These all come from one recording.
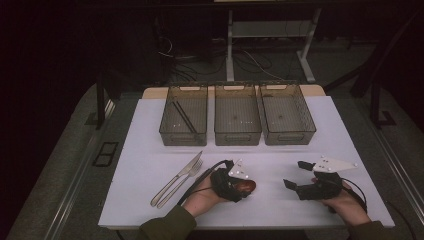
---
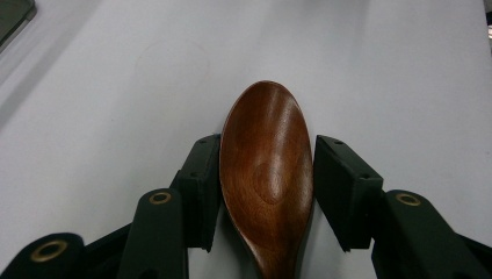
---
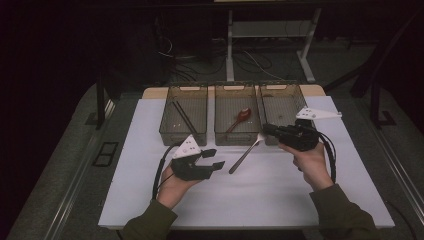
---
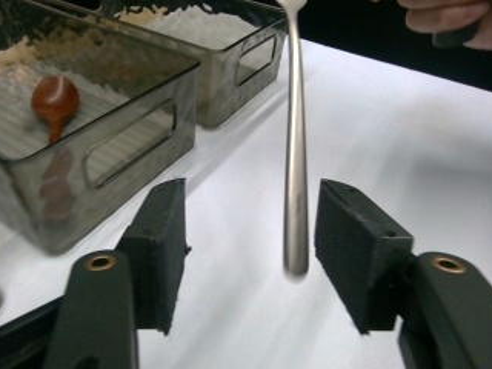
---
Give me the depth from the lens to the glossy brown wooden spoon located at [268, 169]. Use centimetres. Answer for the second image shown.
Looking through the camera, the glossy brown wooden spoon located at [268, 169] is about 8.7 cm away.
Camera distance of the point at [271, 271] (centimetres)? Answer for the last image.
The point at [271, 271] has a depth from the camera of 21.5 cm.
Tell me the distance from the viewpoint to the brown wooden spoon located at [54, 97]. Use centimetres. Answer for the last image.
The range from the camera to the brown wooden spoon located at [54, 97] is 28.6 cm.
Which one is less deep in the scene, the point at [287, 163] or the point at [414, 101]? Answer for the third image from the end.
The point at [287, 163] and the point at [414, 101] differ in depth, and the closer of them is the point at [287, 163].
